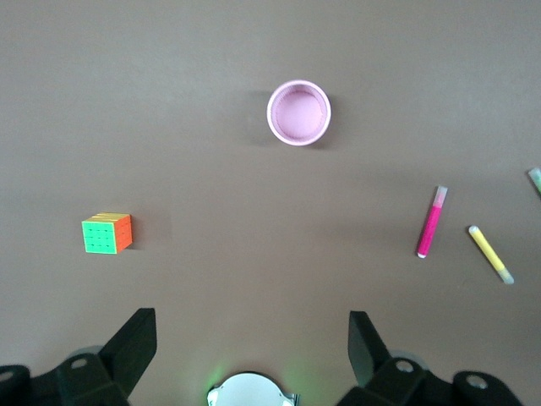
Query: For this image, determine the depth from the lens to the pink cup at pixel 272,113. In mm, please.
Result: 490 millimeters
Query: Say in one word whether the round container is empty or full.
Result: Empty
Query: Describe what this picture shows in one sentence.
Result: A gripper's dark fingers and a white rounded object appear at the bottom edge of a plain greyish-brown surface holding a puzzle cube, a light pink round container and several colourful markers.
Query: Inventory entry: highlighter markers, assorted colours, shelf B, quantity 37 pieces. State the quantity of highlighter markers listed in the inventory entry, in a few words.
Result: 37 pieces
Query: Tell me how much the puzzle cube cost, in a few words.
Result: Can't tell from the photo.
